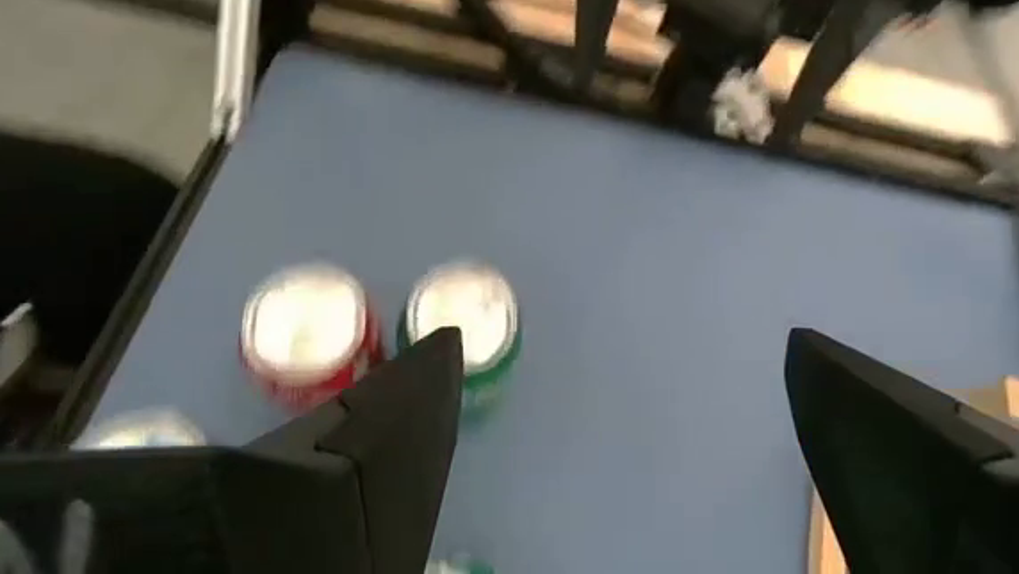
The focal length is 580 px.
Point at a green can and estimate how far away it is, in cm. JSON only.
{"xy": [460, 296], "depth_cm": 28.5}
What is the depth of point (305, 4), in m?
0.47
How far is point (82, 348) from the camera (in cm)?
36.0
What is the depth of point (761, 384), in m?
0.43
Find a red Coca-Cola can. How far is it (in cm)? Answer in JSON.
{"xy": [310, 327], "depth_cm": 25.8}
